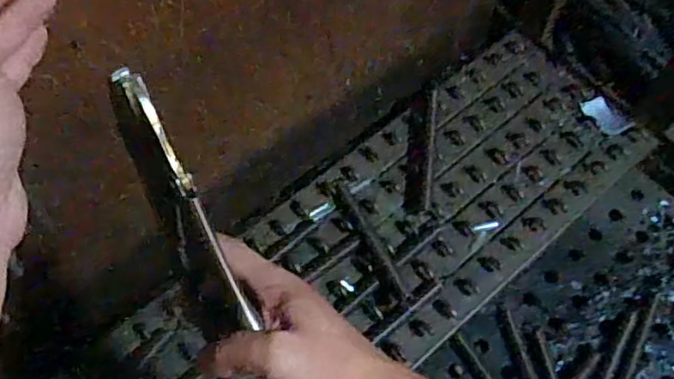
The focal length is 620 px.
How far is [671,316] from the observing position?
882 mm

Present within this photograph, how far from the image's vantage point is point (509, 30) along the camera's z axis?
0.986 meters

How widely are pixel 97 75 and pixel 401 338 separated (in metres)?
0.502

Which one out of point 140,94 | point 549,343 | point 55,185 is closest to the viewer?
point 140,94

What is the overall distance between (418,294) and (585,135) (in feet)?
1.204

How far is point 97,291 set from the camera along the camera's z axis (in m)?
0.780

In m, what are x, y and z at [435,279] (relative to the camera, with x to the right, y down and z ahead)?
(0.129, 0.119, 0.815)

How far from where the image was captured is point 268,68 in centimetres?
84.5

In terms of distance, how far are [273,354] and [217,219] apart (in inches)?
20.94

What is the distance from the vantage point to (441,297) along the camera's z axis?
0.806 metres

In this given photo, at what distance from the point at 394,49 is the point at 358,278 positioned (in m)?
0.343

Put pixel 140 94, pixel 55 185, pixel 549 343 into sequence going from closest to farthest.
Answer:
pixel 140 94 < pixel 55 185 < pixel 549 343

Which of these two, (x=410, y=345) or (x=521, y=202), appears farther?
(x=521, y=202)

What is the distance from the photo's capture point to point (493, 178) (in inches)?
35.11

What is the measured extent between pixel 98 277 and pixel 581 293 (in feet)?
2.170

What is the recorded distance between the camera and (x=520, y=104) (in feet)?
3.112

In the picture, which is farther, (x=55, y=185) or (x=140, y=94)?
(x=55, y=185)

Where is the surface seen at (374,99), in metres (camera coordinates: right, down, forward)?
(0.055, -0.133, 0.921)

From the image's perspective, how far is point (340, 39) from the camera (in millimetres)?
854

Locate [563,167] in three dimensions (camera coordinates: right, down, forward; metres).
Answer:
(0.329, -0.032, 0.900)

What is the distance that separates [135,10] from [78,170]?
212 mm

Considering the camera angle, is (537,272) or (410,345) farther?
(537,272)

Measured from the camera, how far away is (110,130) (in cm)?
78.0
